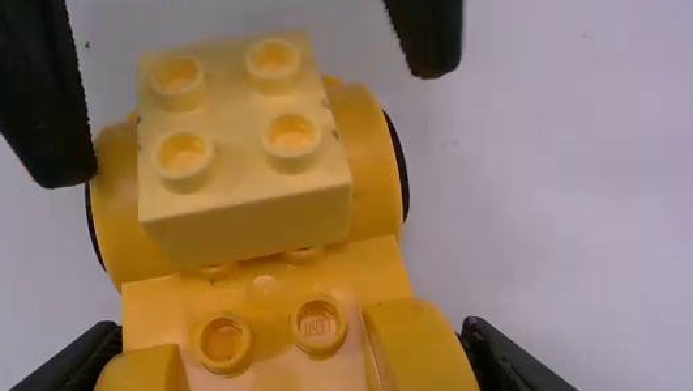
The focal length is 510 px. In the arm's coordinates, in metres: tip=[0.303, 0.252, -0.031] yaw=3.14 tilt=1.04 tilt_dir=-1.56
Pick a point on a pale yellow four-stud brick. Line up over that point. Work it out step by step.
Pale yellow four-stud brick: at (246, 220)
Where the gripper would land: (289, 349)
Offset right in the image ≈ -0.006 m
Offset up in the image ≈ 0.013 m
Image right, in the arm's axes = (cos(yaw), sin(yaw)) = (cos(3.14), sin(3.14)) = (-1.000, 0.002)
Image up, in the arm's axes = (-sin(yaw), cos(yaw)) = (-0.002, -1.000)
Move = offset right × image right + offset up × image up = -0.006 × (-1.000, 0.002) + 0.013 × (-0.002, -1.000) = (0.006, -0.013) m
Target = tip + move = (0.303, 0.252) + (0.006, -0.013) = (0.309, 0.239) m
Length of the move = √(0.006² + (-0.013)²) = 0.014 m
Lined up before moving (within 0.02 m)? 0.014 < 0.02, so yes
